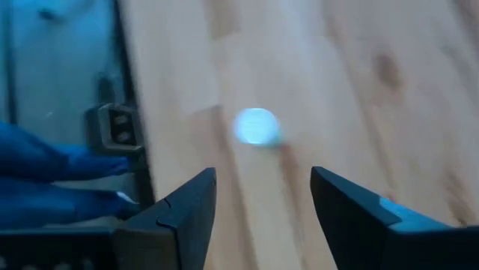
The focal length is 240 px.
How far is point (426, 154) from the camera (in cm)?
19.7
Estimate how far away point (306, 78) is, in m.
0.229
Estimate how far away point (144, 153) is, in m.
0.264
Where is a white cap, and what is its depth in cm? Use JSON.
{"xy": [257, 124], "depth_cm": 17.8}
